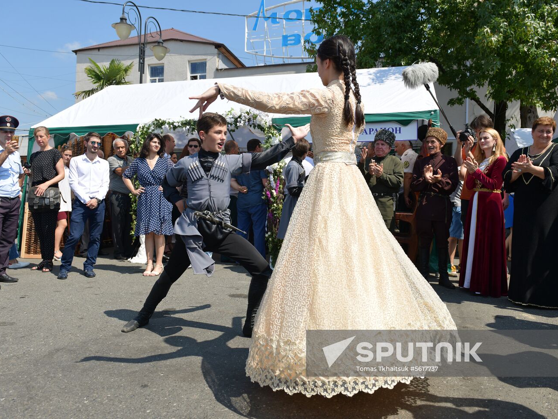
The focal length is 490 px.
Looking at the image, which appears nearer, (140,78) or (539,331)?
(539,331)

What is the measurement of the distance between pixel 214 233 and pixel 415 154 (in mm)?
4870

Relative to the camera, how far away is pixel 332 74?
3.21m

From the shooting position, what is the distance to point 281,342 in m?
2.71

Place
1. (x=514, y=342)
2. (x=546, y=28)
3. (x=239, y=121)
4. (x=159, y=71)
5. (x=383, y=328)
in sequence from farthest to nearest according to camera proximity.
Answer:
(x=159, y=71), (x=546, y=28), (x=239, y=121), (x=514, y=342), (x=383, y=328)

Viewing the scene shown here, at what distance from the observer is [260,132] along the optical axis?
30.7 ft

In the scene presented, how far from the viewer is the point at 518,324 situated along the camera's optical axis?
4725 millimetres

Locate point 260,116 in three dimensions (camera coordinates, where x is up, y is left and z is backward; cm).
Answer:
(162, 32, -863)

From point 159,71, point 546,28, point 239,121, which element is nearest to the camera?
point 239,121

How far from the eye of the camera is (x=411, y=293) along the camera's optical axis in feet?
9.71

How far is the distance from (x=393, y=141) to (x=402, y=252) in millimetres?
4170

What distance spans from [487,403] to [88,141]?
6.54 metres

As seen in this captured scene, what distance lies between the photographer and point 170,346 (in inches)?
158

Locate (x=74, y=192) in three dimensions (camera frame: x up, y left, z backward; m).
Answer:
(0.25, 2.98, -7.25)

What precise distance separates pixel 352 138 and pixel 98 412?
2248mm

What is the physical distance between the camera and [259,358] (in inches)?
110

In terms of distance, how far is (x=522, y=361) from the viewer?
369 cm

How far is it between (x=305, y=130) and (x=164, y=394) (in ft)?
6.54

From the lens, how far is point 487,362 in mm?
3661

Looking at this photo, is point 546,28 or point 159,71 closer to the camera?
point 546,28

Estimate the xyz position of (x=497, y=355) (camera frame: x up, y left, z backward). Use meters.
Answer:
(-1.13, -1.69, -3.80)

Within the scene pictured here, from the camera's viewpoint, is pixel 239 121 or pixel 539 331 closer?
pixel 539 331

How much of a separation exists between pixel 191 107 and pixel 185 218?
21.9ft
